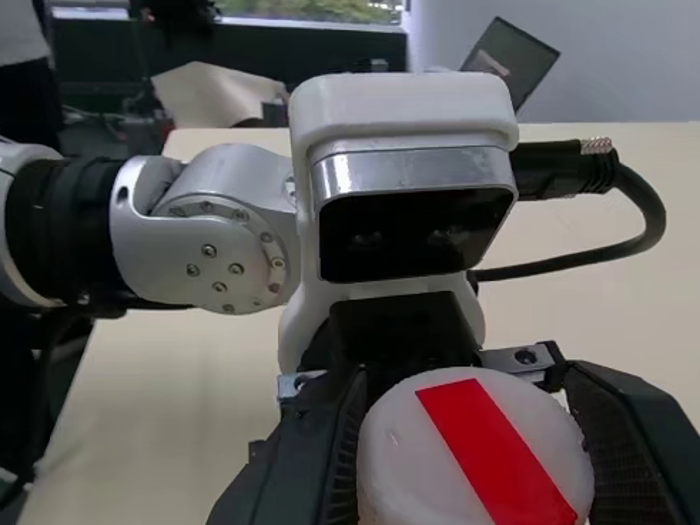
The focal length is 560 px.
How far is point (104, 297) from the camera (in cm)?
22.6
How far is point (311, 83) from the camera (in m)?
0.11
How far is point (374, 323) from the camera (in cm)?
14.8
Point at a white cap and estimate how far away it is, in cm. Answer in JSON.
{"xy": [476, 470], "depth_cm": 8.3}
